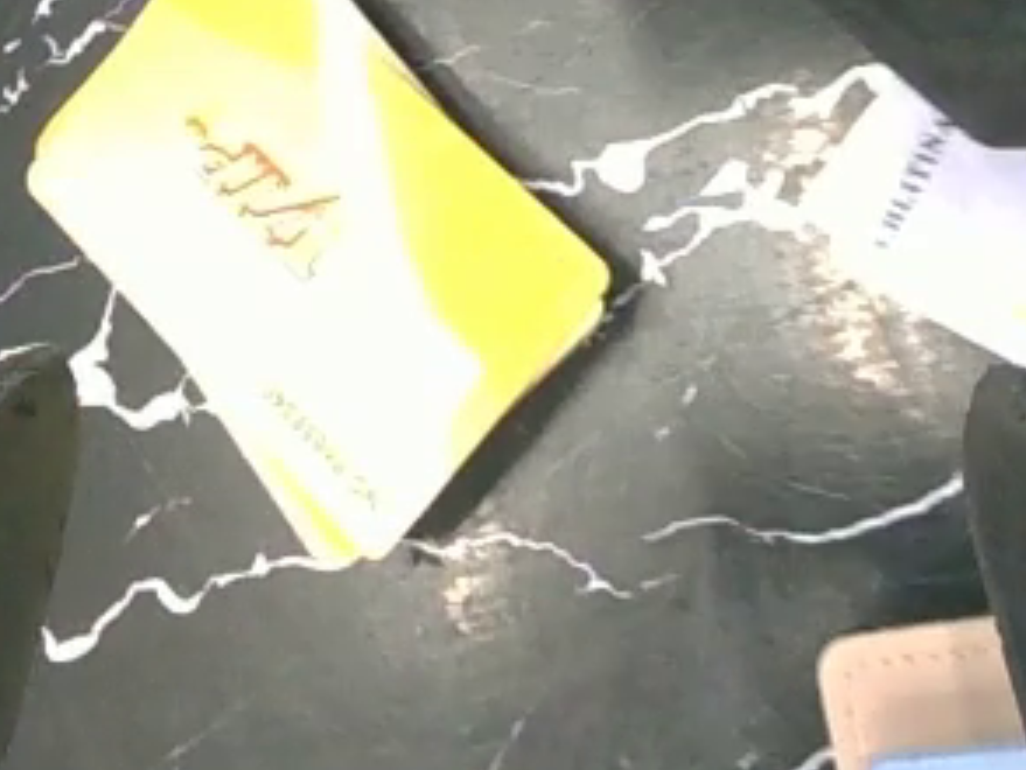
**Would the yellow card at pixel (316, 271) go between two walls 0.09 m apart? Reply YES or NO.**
YES

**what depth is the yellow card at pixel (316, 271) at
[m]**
Roughly 0.22 m.

